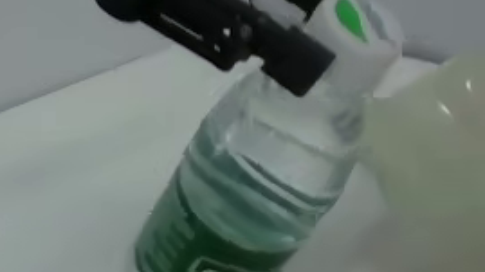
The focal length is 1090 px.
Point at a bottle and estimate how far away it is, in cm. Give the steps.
Position in the image: (271, 157)
Edges: (201, 127), (321, 216)
Apparent size = sqrt((321 - 201)^2 + (216 - 127)^2) = 149 px
Real size ≈ 5.6 cm
Depth = focal length * real size / apparent size = 1090 * 5.6 / 149 = 41.0 cm
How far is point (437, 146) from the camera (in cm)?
54.1
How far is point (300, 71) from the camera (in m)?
0.37
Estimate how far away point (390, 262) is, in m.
0.51
